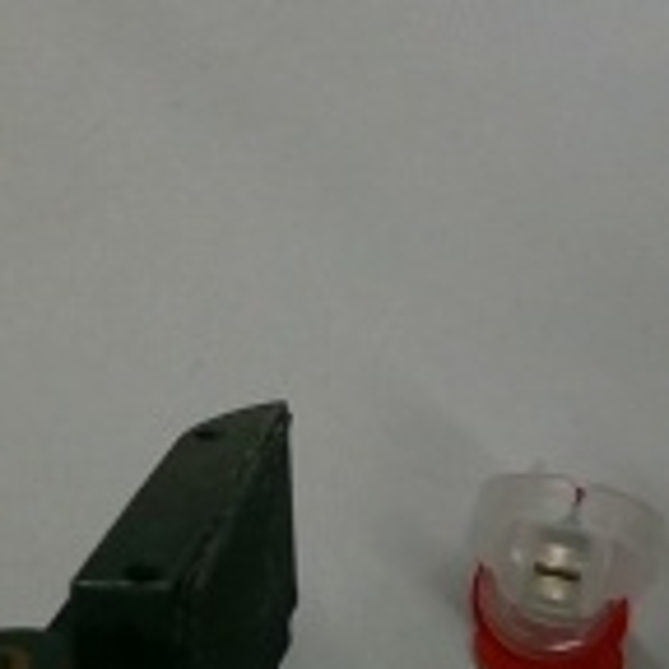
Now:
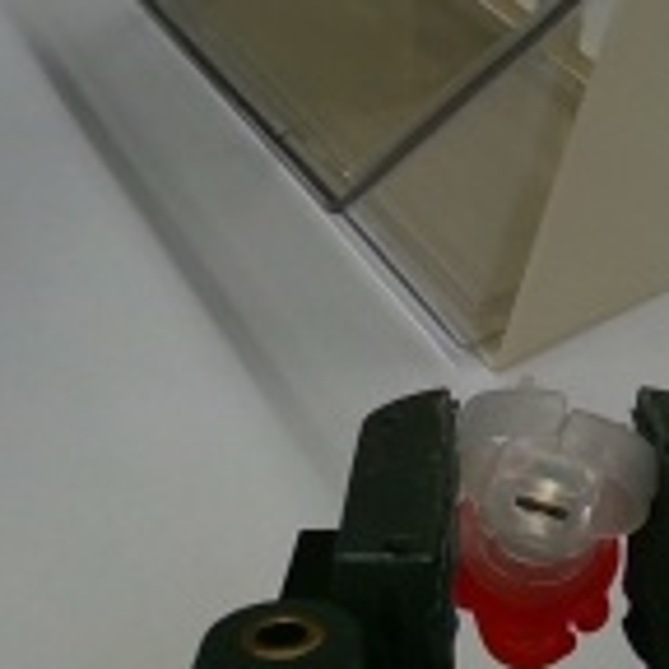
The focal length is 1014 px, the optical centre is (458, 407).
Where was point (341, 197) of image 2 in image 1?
out of view
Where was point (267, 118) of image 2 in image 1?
out of view
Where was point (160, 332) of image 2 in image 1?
out of view
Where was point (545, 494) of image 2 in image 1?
moved
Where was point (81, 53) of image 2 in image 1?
out of view
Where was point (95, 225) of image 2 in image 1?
out of view
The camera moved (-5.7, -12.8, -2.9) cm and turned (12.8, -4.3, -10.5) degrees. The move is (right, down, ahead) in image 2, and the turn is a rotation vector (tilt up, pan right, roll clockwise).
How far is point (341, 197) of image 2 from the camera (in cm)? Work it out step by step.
Same point in image 1: out of view, so can't triangulate
Depth by eye ≈ 23.5 cm
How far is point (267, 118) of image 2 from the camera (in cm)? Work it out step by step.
Same point in image 1: out of view, so can't triangulate
Depth by eye ≈ 25.6 cm
